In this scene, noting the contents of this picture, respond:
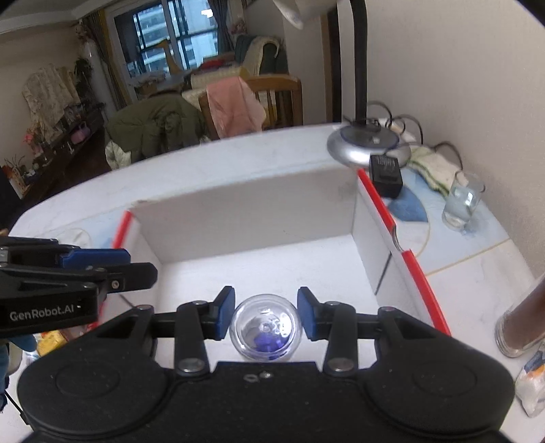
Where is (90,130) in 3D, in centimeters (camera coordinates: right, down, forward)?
(-285.1, -164.3, 308.6)

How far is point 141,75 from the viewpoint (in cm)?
260.0

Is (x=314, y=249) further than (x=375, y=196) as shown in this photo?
Yes

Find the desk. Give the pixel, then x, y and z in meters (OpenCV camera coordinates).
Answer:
(238, 153), at (-0.063, -0.174, 0.533)

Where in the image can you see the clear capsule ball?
[265,330]

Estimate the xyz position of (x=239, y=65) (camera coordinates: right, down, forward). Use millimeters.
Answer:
(-300, -1793, 2286)

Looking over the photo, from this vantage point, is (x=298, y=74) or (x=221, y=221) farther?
(x=298, y=74)

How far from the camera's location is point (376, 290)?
0.261m

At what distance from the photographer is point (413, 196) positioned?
0.374 m

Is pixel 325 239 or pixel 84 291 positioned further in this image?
pixel 325 239

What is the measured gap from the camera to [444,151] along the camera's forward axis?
18.75 inches

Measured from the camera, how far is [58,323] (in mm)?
73

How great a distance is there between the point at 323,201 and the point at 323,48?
1.955 meters

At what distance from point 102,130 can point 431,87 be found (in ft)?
15.594

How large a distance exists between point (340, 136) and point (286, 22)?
1.645 meters

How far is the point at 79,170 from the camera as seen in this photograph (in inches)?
102.16

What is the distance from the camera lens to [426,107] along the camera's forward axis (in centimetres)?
49.5

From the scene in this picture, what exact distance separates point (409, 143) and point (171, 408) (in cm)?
57.6

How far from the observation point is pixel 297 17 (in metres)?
0.269

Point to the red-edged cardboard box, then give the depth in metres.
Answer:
(414,273), 0.171 metres
